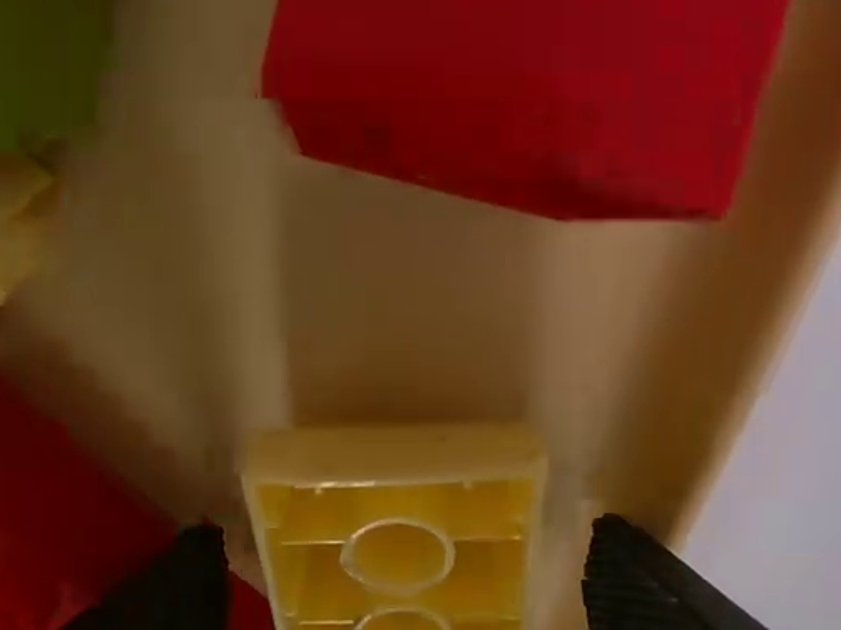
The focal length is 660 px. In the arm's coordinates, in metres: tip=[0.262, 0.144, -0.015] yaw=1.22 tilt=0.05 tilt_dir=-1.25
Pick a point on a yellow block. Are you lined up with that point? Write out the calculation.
Yellow block: at (400, 562)
Spot straight below the gripper: (408, 555)
Offset right in the picture ~ -0.001 m
Offset up in the picture ~ 0.001 m
Picture right, in the arm's axes = (cos(yaw), sin(yaw)) = (cos(1.22), sin(1.22)) = (0.344, 0.939)
Picture up, in the arm's axes = (-sin(yaw), cos(yaw)) = (-0.939, 0.344)
Move = offset right * picture right + offset up * picture up = -0.001 * (0.344, 0.939) + 0.001 * (-0.939, 0.344) = (-0.001, -0.001) m
New position = tip + move = (0.262, 0.144) + (-0.001, -0.001) = (0.261, 0.143) m
Distance to move = sqrt((-0.001)**2 + (-0.001)**2) = 0.001 m
Lined up (within 0.02 m)? 0.001 < 0.02, so yes
